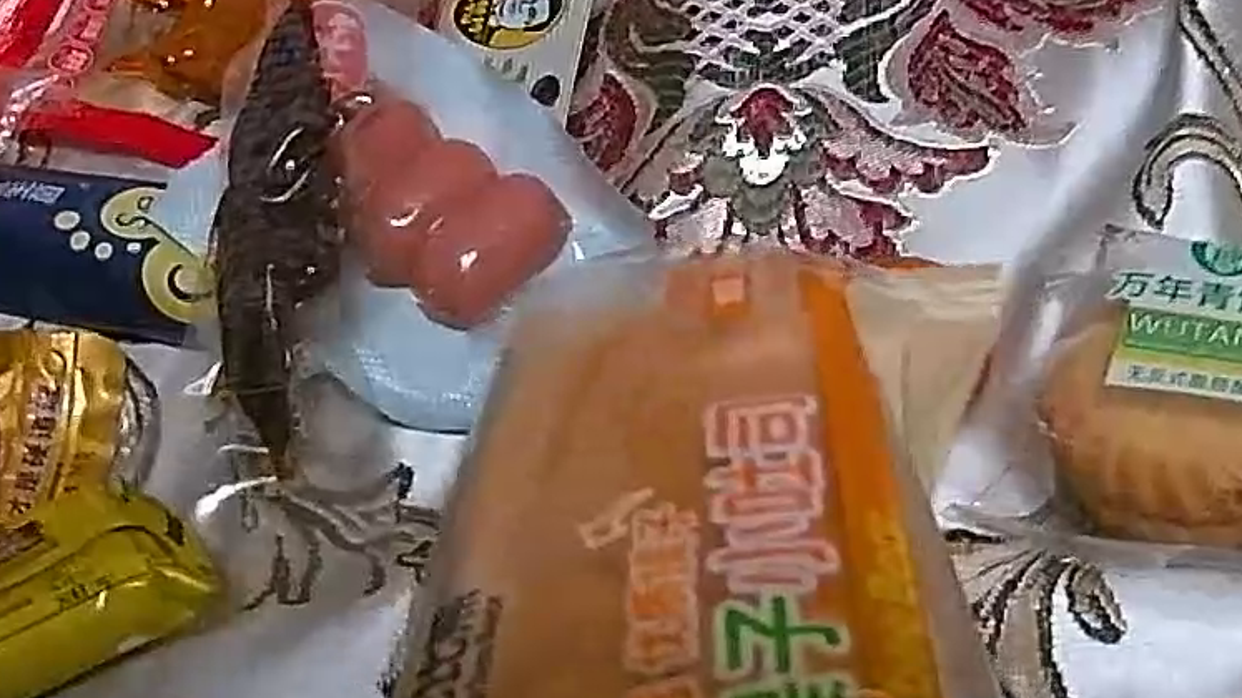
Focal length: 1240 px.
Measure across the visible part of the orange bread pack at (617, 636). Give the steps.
Physical size ~ 4.7 cm
Edges: (407, 642), (974, 627)
Apparent size = sqrt((974 - 407)**2 + (642 - 627)**2) = 567 px
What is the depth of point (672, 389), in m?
0.118
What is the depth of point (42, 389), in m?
0.215
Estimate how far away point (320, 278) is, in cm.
20.4
